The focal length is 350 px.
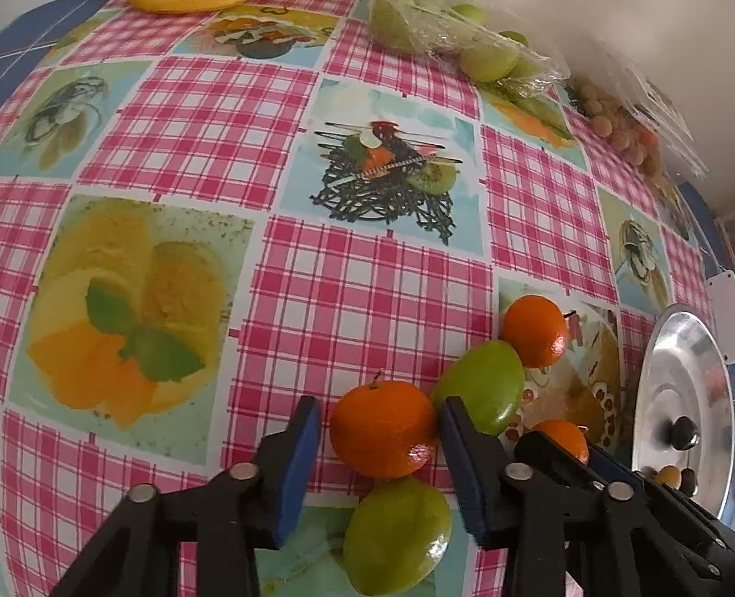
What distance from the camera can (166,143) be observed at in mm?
161

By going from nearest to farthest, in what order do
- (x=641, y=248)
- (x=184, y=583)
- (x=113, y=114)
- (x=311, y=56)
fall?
(x=184, y=583) → (x=113, y=114) → (x=311, y=56) → (x=641, y=248)

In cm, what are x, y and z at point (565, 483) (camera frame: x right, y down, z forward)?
(7.4, 6.9, 10.3)

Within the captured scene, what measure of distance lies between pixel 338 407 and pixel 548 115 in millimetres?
332

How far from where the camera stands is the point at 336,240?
16.8 cm

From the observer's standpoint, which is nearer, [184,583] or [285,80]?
[184,583]

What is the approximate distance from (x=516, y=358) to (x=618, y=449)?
128mm

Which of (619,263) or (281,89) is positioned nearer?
(281,89)

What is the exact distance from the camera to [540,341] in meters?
0.15

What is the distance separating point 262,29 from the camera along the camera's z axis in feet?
0.71

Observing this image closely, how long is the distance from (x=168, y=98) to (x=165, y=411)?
0.610ft

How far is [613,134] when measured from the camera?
296mm

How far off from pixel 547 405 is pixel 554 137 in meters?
0.23

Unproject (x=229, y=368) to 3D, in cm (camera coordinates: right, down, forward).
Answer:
(-5.7, 2.8, 13.5)

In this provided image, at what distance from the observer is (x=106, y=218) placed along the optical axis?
13.8 centimetres

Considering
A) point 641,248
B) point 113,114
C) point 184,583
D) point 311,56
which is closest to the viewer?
point 184,583

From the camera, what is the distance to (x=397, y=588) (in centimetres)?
9.7

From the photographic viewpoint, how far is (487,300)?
0.18m

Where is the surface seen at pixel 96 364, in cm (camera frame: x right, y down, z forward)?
(-11.9, 2.7, 11.8)

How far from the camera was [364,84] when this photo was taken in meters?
0.21

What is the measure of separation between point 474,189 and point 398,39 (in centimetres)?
14.5

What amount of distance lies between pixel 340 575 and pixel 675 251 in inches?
16.82

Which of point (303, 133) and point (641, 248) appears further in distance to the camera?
point (641, 248)
